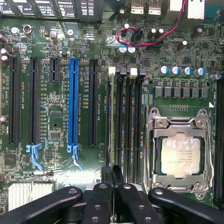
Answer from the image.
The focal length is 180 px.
From the lens, the cpu socket @ <181, 148> is about 20 centimeters away.
The camera depth at the motherboard @ <54, 123> is 19 centimeters.
Relative to the camera, the point at <107, 18> sits at a depth of 20 centimeters.
The camera depth at the point at <88, 33> is 20 centimeters.
Relative to the camera, the point at <164, 133> sits at a depth of 20 centimeters.
In the depth comparison of the point at <209, 204> and the point at <13, 102>, the closer one is the point at <13, 102>.
The point at <139, 27> appears at a camera distance of 20 centimeters.
